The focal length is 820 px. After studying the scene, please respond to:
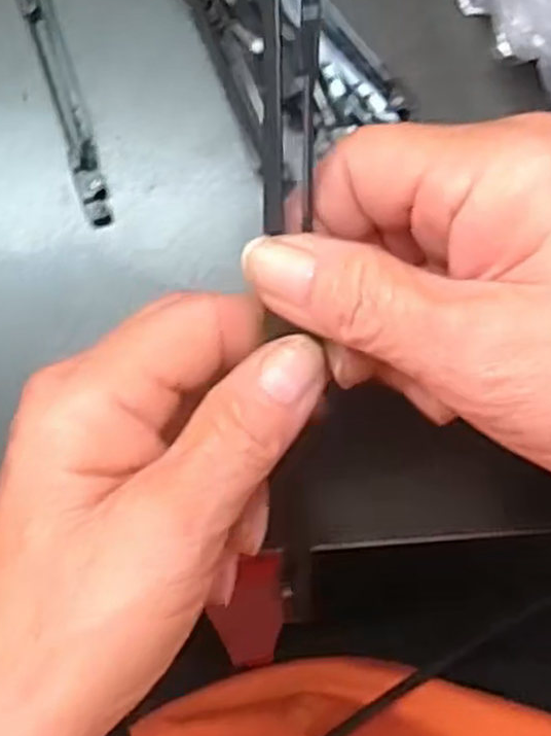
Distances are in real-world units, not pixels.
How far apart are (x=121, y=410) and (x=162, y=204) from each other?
123 millimetres

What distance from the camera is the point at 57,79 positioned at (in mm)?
286

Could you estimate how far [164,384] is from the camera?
19.2 centimetres

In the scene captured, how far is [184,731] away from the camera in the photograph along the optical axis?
36.7 centimetres

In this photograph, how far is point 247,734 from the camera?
36.9cm

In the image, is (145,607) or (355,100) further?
(355,100)

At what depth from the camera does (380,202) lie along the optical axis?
184mm

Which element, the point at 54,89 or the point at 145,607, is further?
the point at 54,89

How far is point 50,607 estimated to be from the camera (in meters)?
0.17

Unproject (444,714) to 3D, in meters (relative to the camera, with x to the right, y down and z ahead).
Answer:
(0.075, 0.153, 0.384)

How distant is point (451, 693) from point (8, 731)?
26.8 cm

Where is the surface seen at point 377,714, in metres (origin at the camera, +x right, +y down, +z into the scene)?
(0.045, 0.153, 0.382)

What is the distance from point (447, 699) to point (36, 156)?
0.30 m

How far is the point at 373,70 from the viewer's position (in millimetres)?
284

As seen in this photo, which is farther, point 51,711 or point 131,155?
point 131,155

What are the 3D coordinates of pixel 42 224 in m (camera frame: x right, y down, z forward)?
(-0.082, -0.051, 0.282)

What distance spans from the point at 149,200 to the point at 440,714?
0.26m

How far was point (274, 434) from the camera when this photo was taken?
19.7 cm

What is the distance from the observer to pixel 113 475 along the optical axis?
184mm

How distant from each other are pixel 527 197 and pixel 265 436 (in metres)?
0.08

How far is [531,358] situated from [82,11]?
8.51 inches
